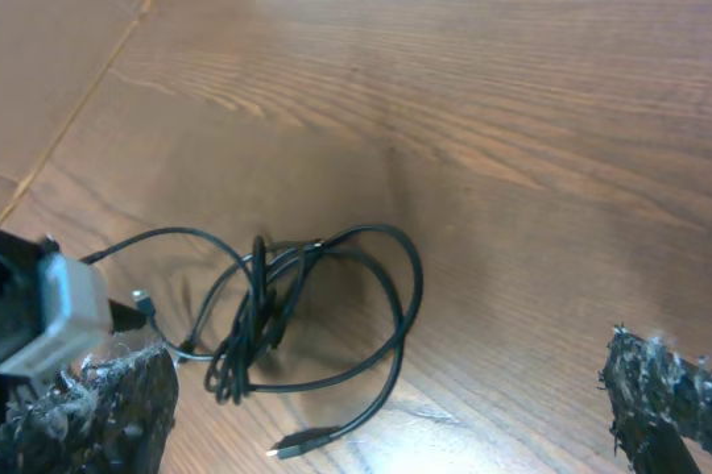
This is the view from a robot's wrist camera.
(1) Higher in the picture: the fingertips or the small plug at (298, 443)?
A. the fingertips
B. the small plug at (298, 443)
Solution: A
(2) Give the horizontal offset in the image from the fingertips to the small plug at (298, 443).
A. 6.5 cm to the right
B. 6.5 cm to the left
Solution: B
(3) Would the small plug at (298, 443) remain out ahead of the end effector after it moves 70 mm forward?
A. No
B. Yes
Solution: B
